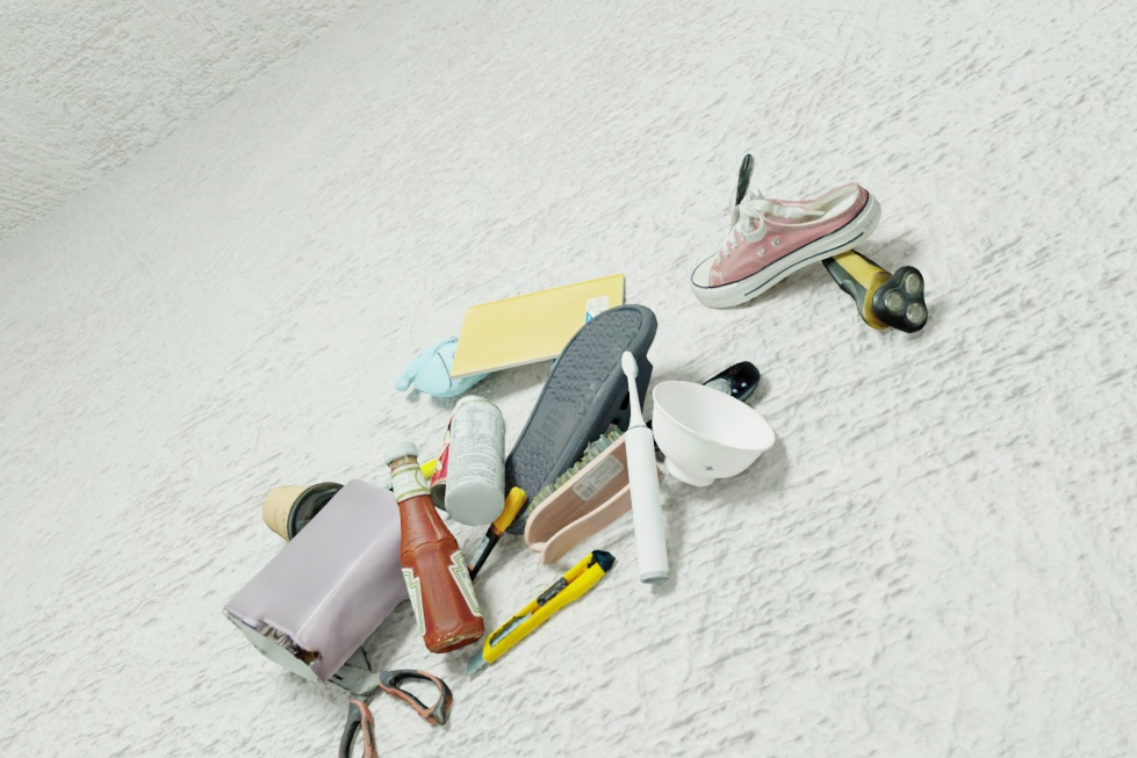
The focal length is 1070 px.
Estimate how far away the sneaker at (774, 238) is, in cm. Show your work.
Opposite edges: (692, 290), (875, 198)
Physical size across the line of sight ≈ 21.1 cm
Apparent size = √((875 − 692)² + (290 − 198)²) = 205 px
Depth = focal length × physical size / apparent size = 1070 × 21.1 / 205 = 110.1 cm
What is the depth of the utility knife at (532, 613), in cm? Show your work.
Opposite edges: (467, 668), (611, 554)
Physical size across the line of sight ≈ 17.0 cm
Apparent size = √((611 − 467)² + (668 − 554)²) = 184 px
Depth = focal length × physical size / apparent size = 1070 × 17.0 / 184 = 98.9 cm
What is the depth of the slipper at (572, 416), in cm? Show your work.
Opposite edges: (642, 305), (530, 503)
Physical size across the line of sight ≈ 23.3 cm
Apparent size = √((642 − 530)² + (503 − 305)²) = 227 px
Depth = focal length × physical size / apparent size = 1070 × 23.3 / 227 = 109.8 cm
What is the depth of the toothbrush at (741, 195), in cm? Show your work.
Opposite edges: (750, 153), (732, 228)
Physical size across the line of sight ≈ 9.2 cm
Apparent size = √((750 − 732)² + (228 − 153)²) = 77 px
Depth = focal length × physical size / apparent size = 1070 × 9.2 / 77 = 127.8 cm
